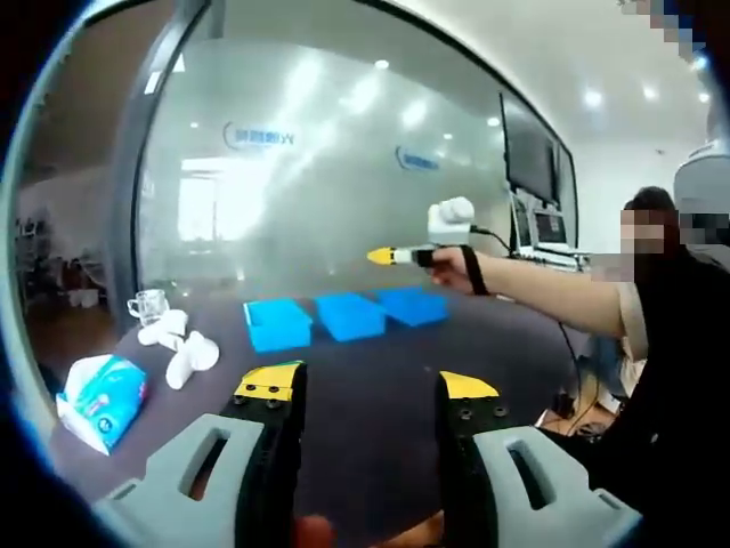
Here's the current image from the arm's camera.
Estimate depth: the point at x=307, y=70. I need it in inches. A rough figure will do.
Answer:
around 25 inches
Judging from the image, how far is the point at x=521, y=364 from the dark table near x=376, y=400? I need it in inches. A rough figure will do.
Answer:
around 10 inches
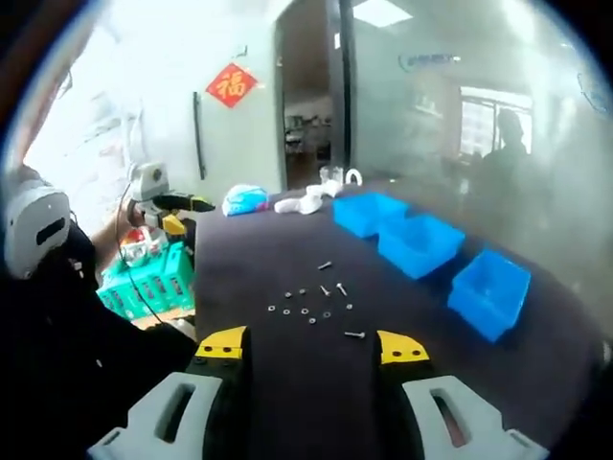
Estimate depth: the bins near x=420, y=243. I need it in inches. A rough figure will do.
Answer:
around 16 inches
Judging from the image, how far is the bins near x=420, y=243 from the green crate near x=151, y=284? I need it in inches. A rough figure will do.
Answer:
around 57 inches
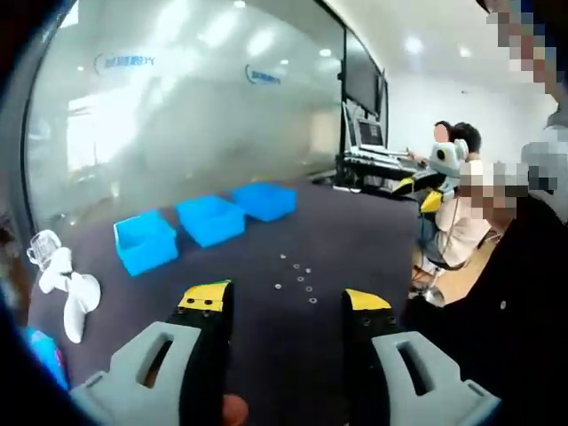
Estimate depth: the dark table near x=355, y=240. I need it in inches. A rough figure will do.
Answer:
around 16 inches
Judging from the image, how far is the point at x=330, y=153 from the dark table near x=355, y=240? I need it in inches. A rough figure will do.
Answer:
around 45 inches
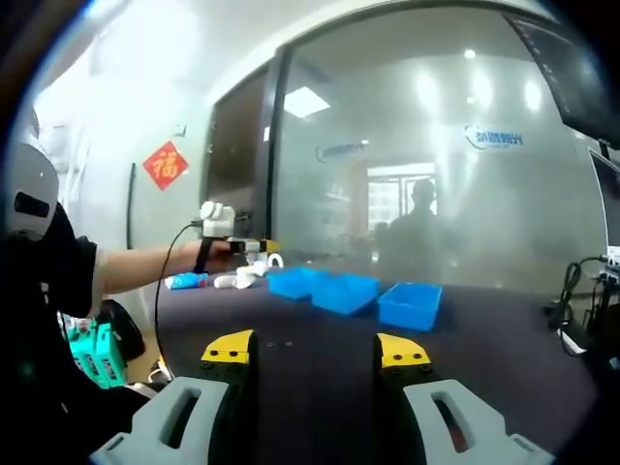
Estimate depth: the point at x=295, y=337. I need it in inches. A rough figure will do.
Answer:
around 13 inches
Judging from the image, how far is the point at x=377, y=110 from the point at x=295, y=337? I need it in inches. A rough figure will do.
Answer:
around 33 inches
